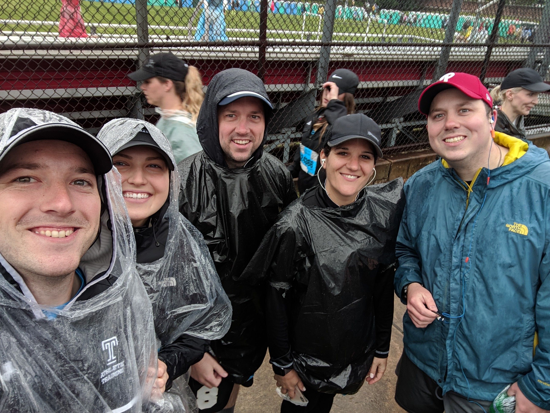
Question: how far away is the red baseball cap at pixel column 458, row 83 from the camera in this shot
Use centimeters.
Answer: 124.4

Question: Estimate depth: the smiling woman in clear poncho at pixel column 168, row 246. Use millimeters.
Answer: 1180

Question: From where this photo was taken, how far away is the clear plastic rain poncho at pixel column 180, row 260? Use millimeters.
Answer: 1198

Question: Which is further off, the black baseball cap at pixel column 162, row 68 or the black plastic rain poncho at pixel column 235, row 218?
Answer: black baseball cap

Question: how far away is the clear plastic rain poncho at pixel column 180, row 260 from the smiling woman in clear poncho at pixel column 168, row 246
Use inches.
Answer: 2.0

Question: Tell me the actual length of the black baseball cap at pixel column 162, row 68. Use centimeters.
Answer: 26.2

